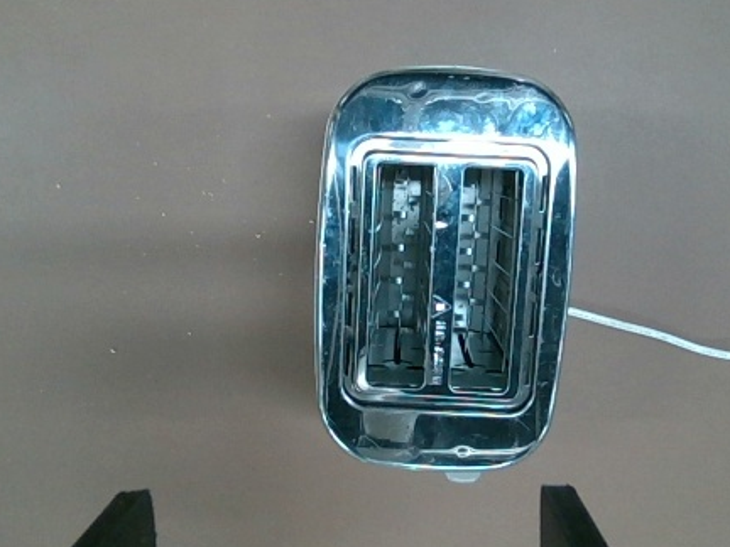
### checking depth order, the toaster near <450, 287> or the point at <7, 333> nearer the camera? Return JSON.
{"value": "toaster near <450, 287>"}

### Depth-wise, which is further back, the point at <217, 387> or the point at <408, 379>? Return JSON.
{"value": "point at <217, 387>"}

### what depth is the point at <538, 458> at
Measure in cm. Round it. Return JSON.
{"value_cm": 60}

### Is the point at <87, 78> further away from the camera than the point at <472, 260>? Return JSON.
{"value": true}

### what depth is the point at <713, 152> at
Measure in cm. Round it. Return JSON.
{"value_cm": 54}

